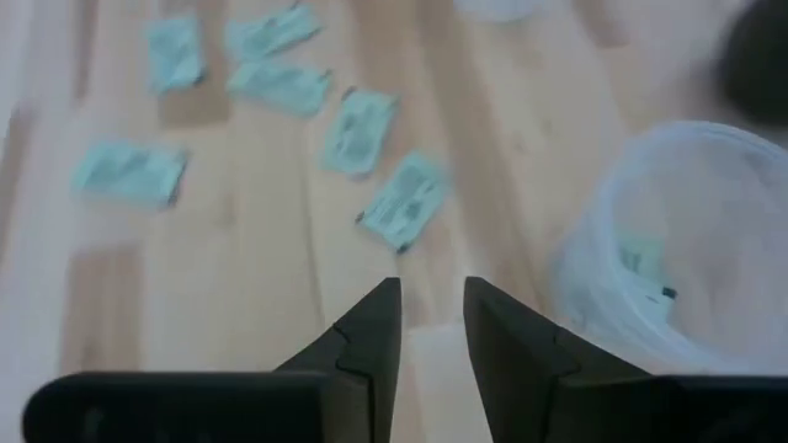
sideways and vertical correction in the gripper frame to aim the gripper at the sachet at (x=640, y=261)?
5.0 in right, 1.7 in down.
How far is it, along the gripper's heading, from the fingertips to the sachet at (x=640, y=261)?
4.2 in.
